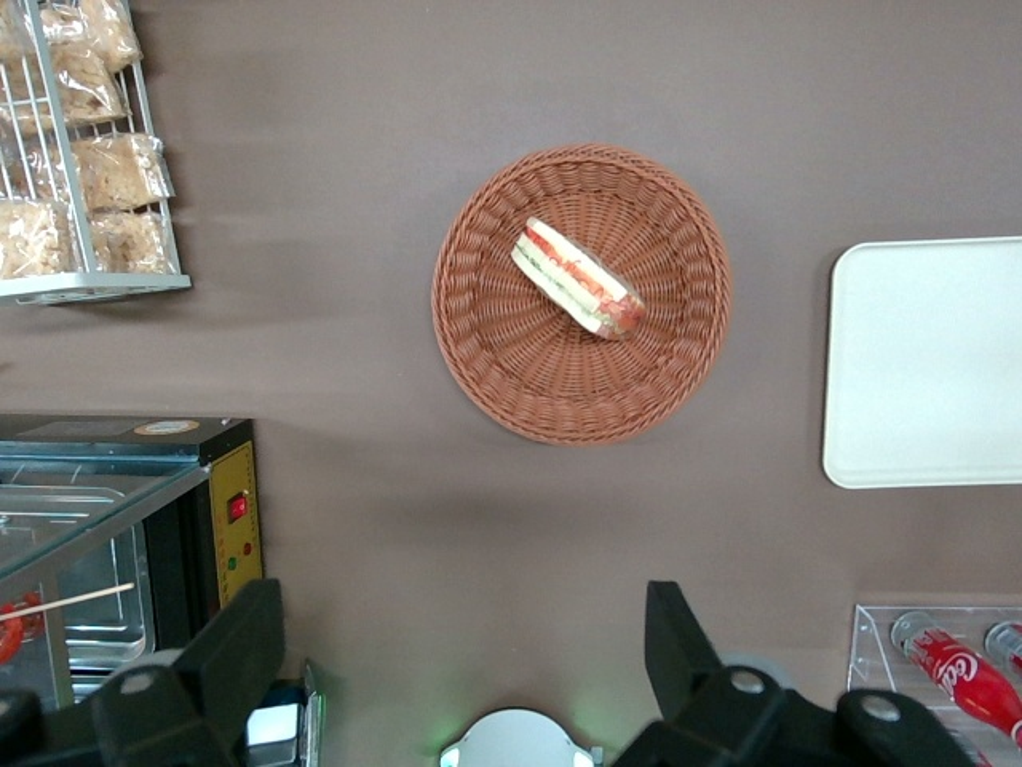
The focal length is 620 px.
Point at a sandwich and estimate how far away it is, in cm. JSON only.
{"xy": [578, 278], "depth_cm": 55.3}
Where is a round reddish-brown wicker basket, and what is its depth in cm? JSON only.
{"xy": [478, 344], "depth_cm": 65.7}
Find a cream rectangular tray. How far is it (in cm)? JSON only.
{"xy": [925, 360], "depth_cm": 66.0}
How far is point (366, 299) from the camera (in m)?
0.672
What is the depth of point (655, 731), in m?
0.086
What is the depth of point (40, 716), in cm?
10.3
